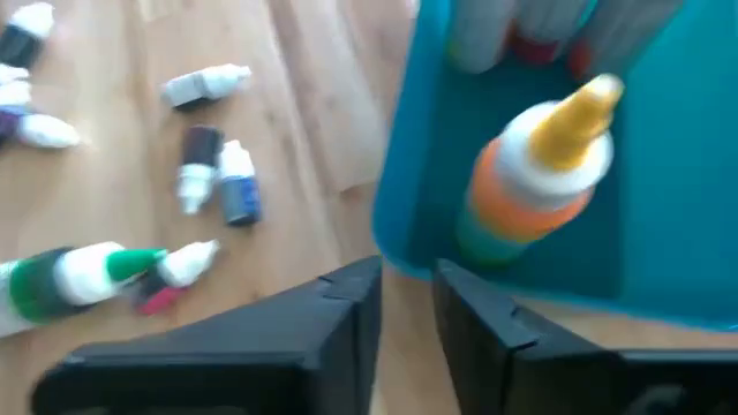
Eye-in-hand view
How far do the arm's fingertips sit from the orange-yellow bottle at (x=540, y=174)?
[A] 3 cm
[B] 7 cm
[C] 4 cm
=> C
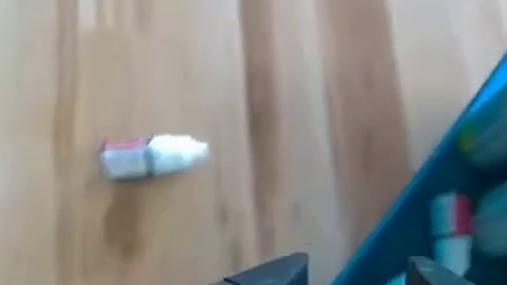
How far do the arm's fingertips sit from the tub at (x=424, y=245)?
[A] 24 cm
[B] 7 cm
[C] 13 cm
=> C
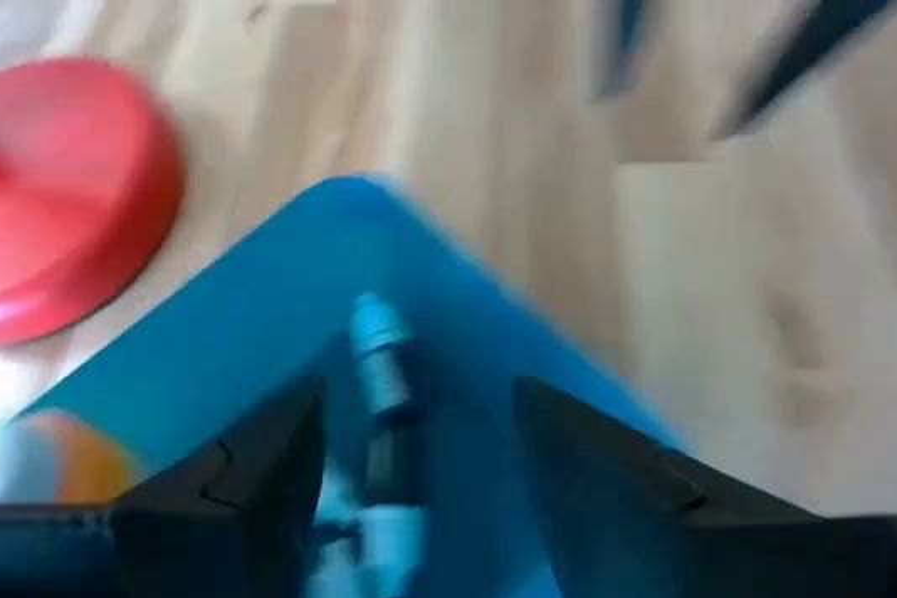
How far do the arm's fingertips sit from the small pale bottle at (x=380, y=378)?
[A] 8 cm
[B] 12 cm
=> A
